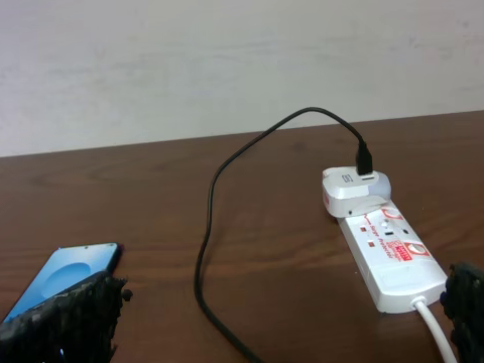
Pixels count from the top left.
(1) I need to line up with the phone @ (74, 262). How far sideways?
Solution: left by 0.210 meters
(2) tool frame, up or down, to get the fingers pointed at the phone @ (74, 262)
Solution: down
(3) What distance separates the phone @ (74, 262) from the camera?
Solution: approx. 0.339 meters
